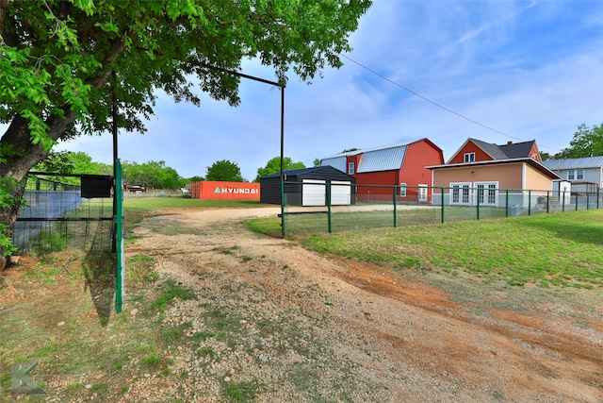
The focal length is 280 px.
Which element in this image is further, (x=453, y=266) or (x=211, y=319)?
(x=453, y=266)

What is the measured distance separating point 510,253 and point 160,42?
884cm

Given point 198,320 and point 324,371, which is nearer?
point 324,371

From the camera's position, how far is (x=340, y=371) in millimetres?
2406

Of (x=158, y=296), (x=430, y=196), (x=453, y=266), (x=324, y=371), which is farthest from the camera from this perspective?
(x=430, y=196)

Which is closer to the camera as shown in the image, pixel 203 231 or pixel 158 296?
pixel 158 296

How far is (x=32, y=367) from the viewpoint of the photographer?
2.32m

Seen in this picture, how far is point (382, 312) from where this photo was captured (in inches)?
143

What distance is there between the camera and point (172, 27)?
176 inches

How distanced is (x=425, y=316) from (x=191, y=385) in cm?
284

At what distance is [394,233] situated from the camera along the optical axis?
9.12 m

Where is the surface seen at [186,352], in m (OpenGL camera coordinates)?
(-1.09, -1.42, -2.60)

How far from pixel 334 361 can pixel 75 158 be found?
21.5 ft

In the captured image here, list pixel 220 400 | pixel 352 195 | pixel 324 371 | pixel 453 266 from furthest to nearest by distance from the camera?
pixel 352 195 > pixel 453 266 > pixel 324 371 > pixel 220 400

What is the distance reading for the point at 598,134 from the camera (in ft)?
180

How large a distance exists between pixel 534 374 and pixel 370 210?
8.68 metres

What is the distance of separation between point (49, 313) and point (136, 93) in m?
4.80

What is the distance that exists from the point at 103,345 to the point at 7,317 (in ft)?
4.67

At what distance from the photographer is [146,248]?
632 cm

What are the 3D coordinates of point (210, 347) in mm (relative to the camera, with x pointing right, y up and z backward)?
(-883, -1418, -2672)

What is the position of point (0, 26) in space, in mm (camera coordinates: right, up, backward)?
(-3421, 1981, -3127)

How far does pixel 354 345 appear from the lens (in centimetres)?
282

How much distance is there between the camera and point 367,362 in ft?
8.34
